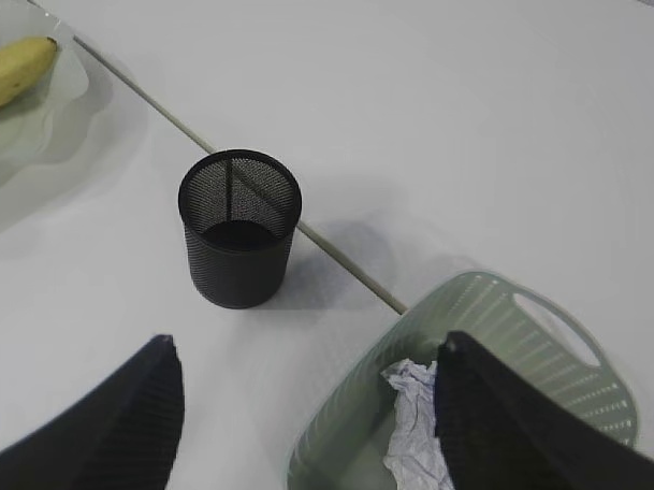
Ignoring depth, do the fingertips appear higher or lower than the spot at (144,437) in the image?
Higher

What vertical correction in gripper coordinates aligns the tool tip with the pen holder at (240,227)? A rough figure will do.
Down 10cm

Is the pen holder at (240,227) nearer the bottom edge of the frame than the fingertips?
No

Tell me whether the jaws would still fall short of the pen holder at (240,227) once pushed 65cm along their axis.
No

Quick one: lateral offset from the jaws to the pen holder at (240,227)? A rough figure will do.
Left 5cm

